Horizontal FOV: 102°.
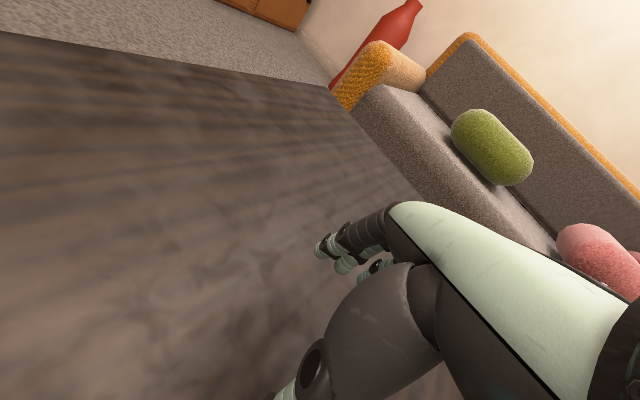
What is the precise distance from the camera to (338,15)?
7.768 ft

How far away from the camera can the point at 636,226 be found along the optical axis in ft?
4.754

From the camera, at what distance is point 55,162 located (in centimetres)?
18.1

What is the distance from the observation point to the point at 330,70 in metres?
2.512

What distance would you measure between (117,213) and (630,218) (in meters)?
2.259

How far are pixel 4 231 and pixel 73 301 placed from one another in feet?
0.179

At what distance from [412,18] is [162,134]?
7.234 ft

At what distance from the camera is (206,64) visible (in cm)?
131.5

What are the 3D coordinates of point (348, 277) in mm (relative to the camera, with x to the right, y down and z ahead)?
(31, 85, 289)

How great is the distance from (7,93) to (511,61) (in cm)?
242.9

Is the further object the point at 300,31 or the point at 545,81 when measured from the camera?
the point at 300,31

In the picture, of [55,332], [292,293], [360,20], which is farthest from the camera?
[360,20]

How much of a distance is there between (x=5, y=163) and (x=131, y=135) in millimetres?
80

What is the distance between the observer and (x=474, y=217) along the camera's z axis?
1.220 metres

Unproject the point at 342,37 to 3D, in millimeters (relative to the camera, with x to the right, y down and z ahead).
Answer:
(206, -1490, 2400)

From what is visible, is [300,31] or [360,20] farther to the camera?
[300,31]

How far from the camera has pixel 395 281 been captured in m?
0.074

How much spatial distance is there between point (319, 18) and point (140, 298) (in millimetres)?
2909

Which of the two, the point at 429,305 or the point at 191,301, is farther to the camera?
the point at 191,301

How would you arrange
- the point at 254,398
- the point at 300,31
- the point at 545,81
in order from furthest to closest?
the point at 300,31, the point at 545,81, the point at 254,398

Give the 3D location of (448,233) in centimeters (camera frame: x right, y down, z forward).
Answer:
(3.8, 1.0, 7.8)

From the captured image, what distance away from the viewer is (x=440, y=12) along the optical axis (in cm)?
196.5

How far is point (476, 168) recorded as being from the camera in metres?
1.405
